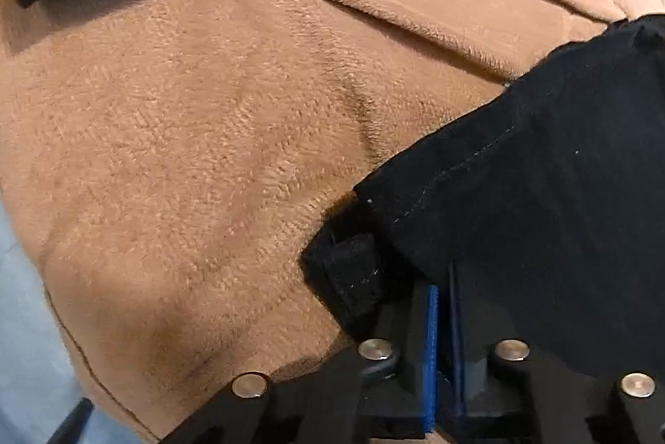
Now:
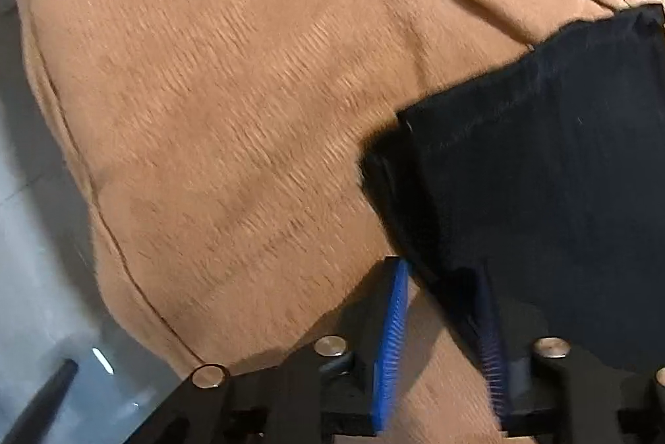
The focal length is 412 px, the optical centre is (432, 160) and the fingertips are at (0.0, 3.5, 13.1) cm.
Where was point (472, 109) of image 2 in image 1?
[437, 167]
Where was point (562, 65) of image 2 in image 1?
[550, 93]
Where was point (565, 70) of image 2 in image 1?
[555, 97]
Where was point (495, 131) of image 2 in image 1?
[470, 182]
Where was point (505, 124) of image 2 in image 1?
[481, 172]
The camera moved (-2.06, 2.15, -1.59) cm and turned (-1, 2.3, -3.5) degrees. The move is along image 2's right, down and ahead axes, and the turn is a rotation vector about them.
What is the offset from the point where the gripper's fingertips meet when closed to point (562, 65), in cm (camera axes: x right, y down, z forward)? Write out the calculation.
In image 1: (550, 93)
Lens distortion: too large to triangulate
Depth by eye ≈ 17.8 cm
Right of the camera ≈ 5.9 cm
Down from the camera ≈ -4.3 cm
Offset = (right, down, depth) - fingertips = (5.9, -4.3, 17.8) - (0.0, 3.5, 13.1) = (5.9, -7.8, 4.7) cm
Between the fingers? no
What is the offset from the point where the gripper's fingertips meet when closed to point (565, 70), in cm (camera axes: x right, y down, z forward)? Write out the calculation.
In image 1: (555, 97)
Lens distortion: too large to triangulate
Depth by eye ≈ 18.0 cm
Right of the camera ≈ 6.2 cm
Down from the camera ≈ -4.2 cm
Offset = (right, down, depth) - fingertips = (6.2, -4.2, 18.0) - (0.0, 3.5, 13.1) = (6.2, -7.7, 4.9) cm
Between the fingers? no
